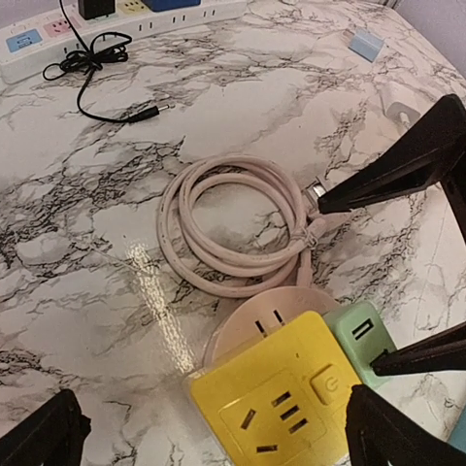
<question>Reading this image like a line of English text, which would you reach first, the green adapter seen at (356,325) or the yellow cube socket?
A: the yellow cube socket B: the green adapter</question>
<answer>A</answer>
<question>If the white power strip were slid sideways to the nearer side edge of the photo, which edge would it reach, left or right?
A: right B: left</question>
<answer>B</answer>
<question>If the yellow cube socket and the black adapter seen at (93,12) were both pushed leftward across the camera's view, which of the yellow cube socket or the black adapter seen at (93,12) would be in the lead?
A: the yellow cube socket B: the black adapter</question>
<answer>B</answer>
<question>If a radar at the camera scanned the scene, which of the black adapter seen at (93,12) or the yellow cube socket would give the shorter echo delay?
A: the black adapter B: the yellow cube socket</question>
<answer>B</answer>
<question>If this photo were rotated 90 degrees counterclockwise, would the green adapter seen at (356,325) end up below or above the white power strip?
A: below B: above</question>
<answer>B</answer>
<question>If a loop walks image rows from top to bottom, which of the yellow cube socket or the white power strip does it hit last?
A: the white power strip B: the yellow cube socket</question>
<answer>B</answer>
